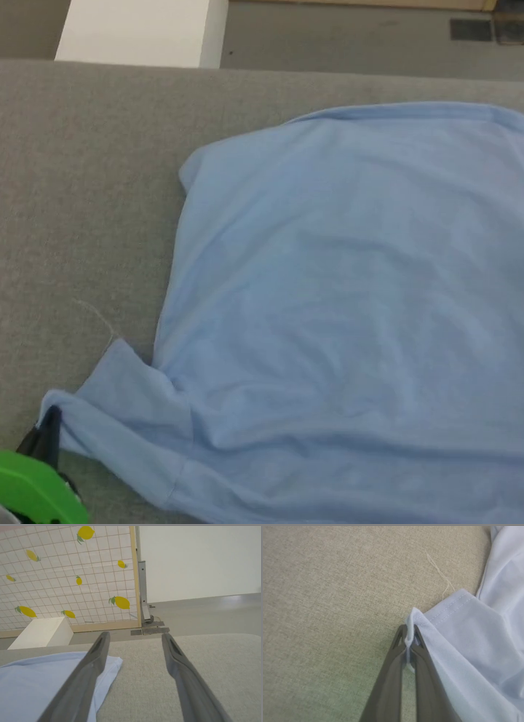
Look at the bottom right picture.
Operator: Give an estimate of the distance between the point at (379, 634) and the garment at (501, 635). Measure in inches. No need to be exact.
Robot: ~5 inches
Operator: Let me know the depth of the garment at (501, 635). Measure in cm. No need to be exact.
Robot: ~13 centimeters
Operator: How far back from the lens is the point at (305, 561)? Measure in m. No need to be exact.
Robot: ~0.13 meters
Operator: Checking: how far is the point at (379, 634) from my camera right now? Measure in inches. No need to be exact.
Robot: ~5 inches
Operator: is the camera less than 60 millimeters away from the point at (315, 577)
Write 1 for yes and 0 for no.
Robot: 0
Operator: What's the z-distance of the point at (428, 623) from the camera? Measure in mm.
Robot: ~114 millimeters
